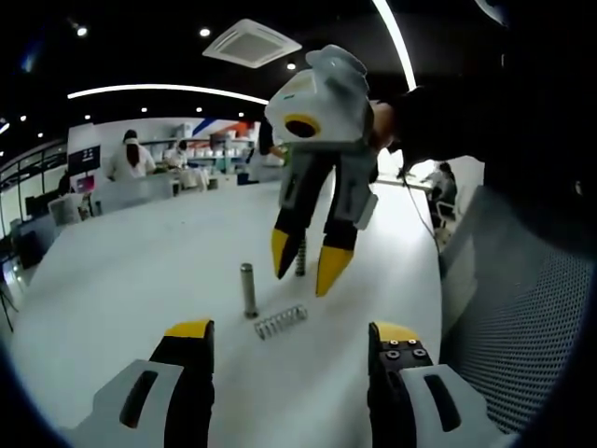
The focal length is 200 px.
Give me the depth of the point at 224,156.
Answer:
391.1 cm.
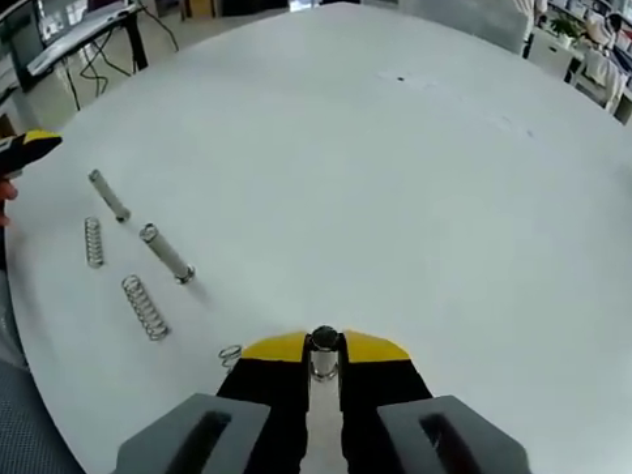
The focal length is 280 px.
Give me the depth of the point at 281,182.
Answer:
24.1 cm.
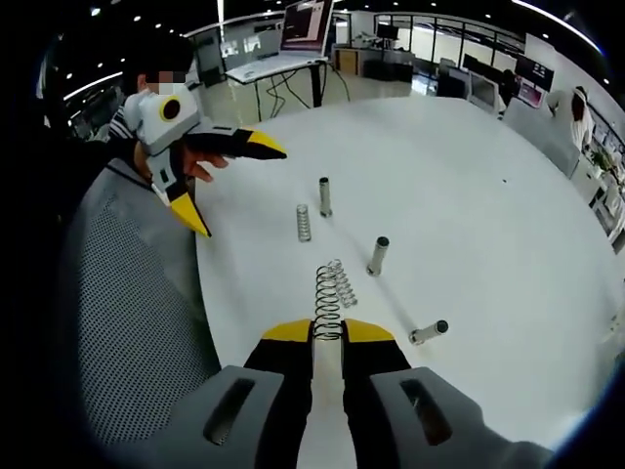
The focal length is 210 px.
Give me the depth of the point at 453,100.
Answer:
70.4 cm.
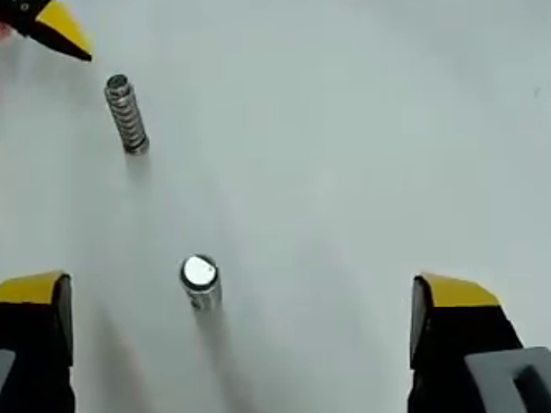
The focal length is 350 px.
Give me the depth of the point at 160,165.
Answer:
20.5 cm.
